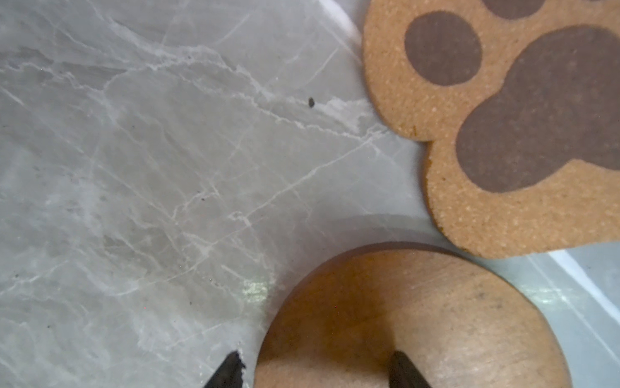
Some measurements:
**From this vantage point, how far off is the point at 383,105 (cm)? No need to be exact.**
9

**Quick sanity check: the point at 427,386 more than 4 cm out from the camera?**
yep

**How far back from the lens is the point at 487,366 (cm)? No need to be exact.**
9

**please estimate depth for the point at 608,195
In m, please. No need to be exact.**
0.09

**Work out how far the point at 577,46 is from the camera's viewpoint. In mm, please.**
85

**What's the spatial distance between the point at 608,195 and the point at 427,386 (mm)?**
80

